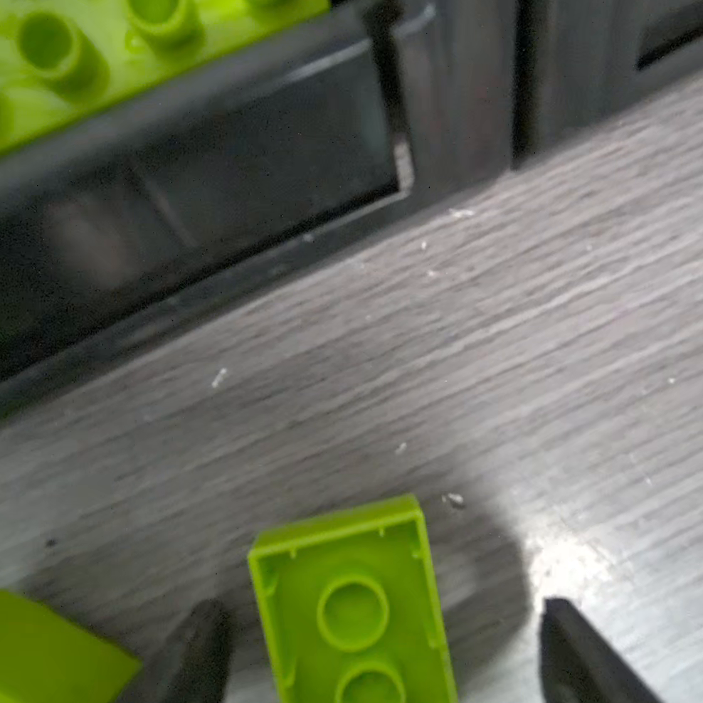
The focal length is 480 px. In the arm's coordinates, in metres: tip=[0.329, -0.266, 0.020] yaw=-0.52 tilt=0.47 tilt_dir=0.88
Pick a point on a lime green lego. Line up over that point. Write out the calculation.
Lime green lego: pixel (359, 645)
Spot straight below the gripper: (374, 630)
Gap right in the picture ≈ -0.003 m
Gap up in the picture ≈ 0.004 m
Picture right, in the arm's axes = (cos(yaw), sin(yaw)) = (cos(-0.52), sin(-0.52)) = (0.868, -0.497)
Picture up, in the arm's axes = (-sin(yaw), cos(yaw)) = (0.497, 0.868)
Move = gap right × picture right + gap up × picture up = -0.003 × (0.868, -0.497) + 0.004 × (0.497, 0.868) = (-0.001, 0.005) m
Target = tip + move = (0.329, -0.266) + (-0.001, 0.005) = (0.328, -0.261) m
Distance to move = √((-0.001)² + 0.005²) = 0.005 m
Lined up before moving (within 0.02 m)? 0.005 < 0.02, so yes
